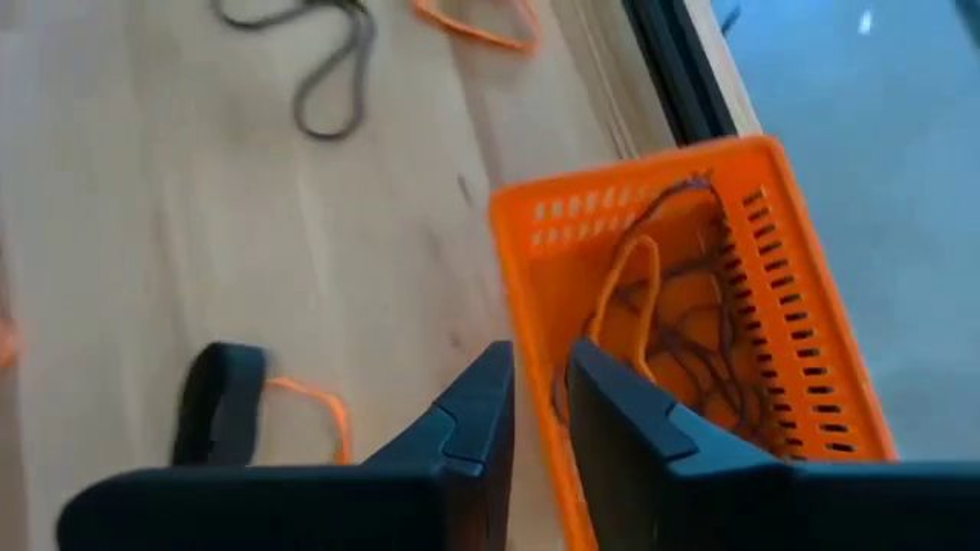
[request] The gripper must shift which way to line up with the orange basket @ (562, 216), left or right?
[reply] Right, no doubt.
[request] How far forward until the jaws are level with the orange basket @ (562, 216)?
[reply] I'd say 9.7 cm.
